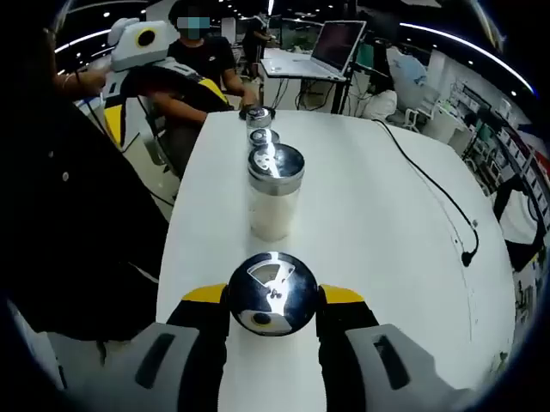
Prompt: Would you say the chrome lid at column 273, row 293 sits under 0.2 m away from the camera? Reply YES or NO.
Response: YES

Prompt: In this picture, how far from the camera is the seated person at column 216, row 57? A rough figure will do.
Response: It's roughly 0.66 m from the lens.

Prompt: Does the camera see the spot at pixel column 287, row 142 at a greater distance than the spot at pixel column 221, row 189? Reply YES or NO.
Response: YES

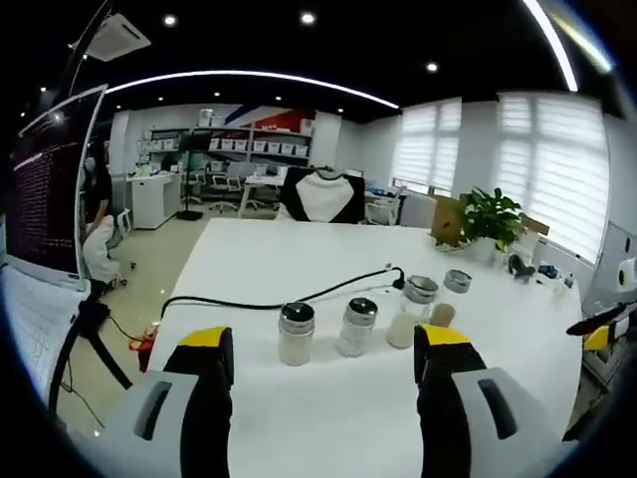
Prompt: Would you say the white table at column 249, row 249 sits under 1 m away from the camera? Reply YES or NO.
Response: YES

Prompt: In this picture, how far from the camera is the spot at pixel column 454, row 189? A rough figure will do.
Response: It's roughly 2.58 m from the lens.

Prompt: Does the camera see the spot at pixel column 171, row 277 at a greater distance than the spot at pixel column 472, row 183? Reply YES or NO.
Response: NO

